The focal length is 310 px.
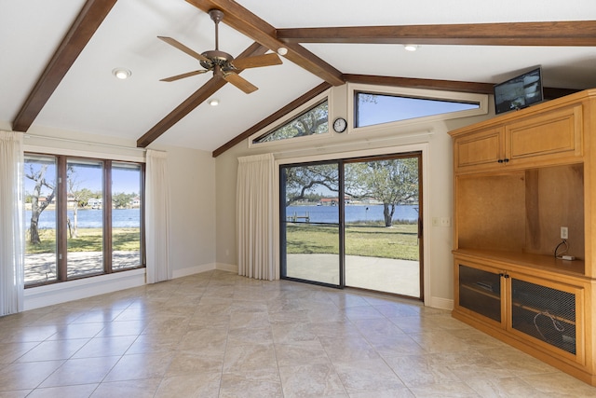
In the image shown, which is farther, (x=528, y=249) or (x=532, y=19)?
(x=528, y=249)

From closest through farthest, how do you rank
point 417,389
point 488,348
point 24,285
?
point 417,389 < point 488,348 < point 24,285

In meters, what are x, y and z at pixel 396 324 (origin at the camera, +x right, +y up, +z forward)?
(1.09, -1.39, 3.43)

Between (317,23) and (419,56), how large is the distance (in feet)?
3.79

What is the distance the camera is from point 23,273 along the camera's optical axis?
12.9 ft

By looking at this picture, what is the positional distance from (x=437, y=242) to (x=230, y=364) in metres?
2.83

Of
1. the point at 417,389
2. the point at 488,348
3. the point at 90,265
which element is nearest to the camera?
the point at 417,389

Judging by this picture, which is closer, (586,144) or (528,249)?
(586,144)

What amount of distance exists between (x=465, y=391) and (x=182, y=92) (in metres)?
4.38

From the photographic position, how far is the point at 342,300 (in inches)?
169

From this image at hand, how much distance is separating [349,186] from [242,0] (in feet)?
9.52

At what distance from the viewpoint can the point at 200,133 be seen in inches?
215

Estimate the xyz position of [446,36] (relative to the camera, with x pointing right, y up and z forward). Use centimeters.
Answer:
(125, 136, 260)

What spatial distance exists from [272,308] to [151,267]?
8.06 feet

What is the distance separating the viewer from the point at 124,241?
201 inches

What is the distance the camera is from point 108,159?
4.84 m

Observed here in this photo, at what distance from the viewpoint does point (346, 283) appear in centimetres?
485

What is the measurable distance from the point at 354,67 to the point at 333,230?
2.41m

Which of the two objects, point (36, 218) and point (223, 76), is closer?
point (223, 76)

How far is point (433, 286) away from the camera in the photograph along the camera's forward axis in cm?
398

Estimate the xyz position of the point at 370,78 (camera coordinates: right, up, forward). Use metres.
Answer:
(1.00, 1.67, 4.30)

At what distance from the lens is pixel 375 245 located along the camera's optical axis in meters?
4.69

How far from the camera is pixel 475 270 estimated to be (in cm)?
334
